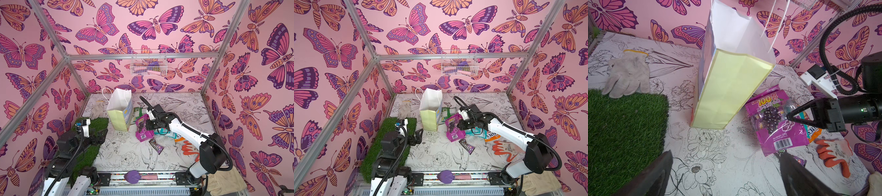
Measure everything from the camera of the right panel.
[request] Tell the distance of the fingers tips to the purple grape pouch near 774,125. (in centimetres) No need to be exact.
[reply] 27 cm
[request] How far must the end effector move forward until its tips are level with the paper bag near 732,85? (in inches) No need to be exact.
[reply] 5 in
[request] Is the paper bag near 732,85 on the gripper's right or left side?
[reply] right
